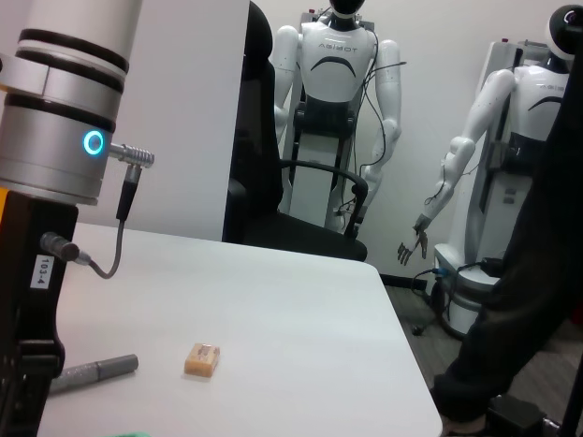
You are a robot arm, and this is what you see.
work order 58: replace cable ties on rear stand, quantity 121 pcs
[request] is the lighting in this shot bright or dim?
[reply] it's fairly bright, with the tabletop looking almost washed out.
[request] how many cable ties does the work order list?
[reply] the work order lists 121 pcs.
[request] In the actual world, the point seen at x=94, y=371 is how far from the black chair seen at x=272, y=182?
[reply] 1.67 m
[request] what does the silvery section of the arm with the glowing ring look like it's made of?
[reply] metal, by the look of it
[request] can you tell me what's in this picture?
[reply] a white table with a small tan block and a grey cylindrical object on it, part of a robot arm at the left, and a black chair and white humanoid robots behind.
